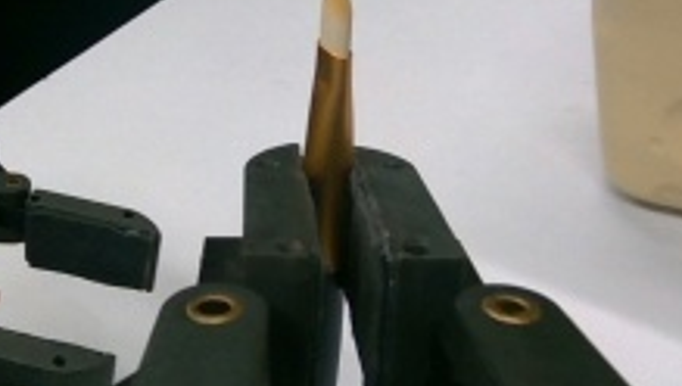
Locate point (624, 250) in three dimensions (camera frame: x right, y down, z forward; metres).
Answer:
(0.101, 0.020, 0.257)

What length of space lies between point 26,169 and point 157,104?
9.4 centimetres

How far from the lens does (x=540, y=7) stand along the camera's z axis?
0.395 m

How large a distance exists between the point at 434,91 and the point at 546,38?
0.067 m

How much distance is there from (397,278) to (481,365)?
0.015 m

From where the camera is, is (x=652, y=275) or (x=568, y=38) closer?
(x=652, y=275)

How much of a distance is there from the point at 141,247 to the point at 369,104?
20.3 cm

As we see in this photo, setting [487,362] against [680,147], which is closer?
[487,362]

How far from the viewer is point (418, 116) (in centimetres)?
34.9

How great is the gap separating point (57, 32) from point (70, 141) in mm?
841

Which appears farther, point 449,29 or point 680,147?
point 449,29

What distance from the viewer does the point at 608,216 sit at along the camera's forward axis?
271 mm

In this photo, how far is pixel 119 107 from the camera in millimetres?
443

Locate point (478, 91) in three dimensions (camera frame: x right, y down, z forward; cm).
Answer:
(6.9, -5.2, 35.2)

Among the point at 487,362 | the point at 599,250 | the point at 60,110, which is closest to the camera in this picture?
the point at 487,362

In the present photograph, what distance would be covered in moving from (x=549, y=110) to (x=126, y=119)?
0.848 feet

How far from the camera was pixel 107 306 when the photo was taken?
304 mm

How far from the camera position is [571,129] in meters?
0.313

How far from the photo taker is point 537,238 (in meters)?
0.272

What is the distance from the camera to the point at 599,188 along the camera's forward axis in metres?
0.283

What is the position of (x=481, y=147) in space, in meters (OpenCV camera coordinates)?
(0.063, -0.021, 0.319)

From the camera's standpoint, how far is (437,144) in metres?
0.329

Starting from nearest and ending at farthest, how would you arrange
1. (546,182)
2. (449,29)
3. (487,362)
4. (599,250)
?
(487,362) < (599,250) < (546,182) < (449,29)
